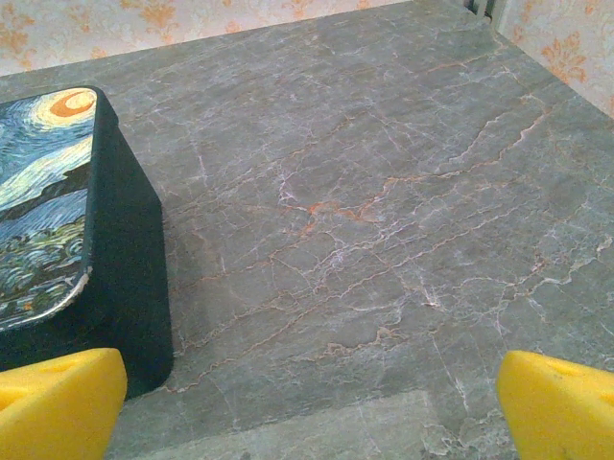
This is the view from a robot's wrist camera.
Input: Between point <202, 338> and point <106, 227>, which is at greater depth?
Output: The farther one is point <202, 338>.
Input: Between point <539, 199> and point <264, 88>, which is at greater depth?
Output: The farther one is point <264, 88>.
Input: Between point <52, 247> and point <187, 334>, which is at greater depth?
Output: The farther one is point <187, 334>.
Input: Looking at this photo, what's the depth of point <573, 126>?
Output: About 0.246 m.
Input: Taking depth into account, what's the distance between point <202, 338> and point <52, 247>?
Output: I'd say 0.079 m.
